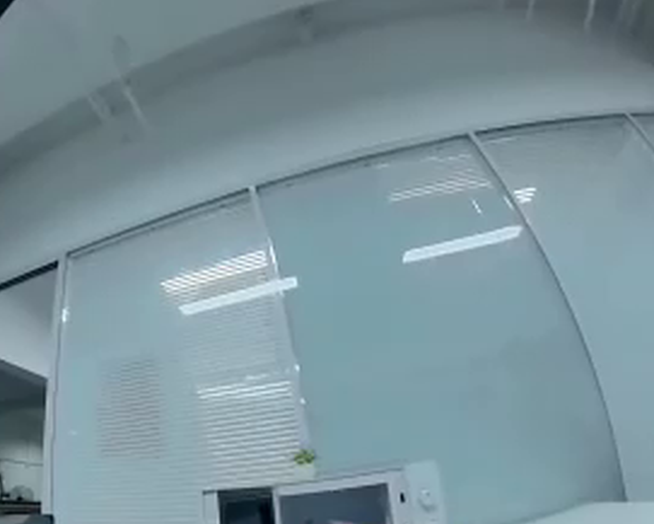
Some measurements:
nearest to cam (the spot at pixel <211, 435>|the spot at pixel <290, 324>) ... the spot at pixel <211, 435>
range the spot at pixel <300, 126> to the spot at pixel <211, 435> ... 156 cm
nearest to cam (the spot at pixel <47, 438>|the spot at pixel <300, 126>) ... the spot at pixel <47, 438>
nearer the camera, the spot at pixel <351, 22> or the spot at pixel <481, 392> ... the spot at pixel <481, 392>
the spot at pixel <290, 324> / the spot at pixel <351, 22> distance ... 212 cm
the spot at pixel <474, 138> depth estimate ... 185 cm
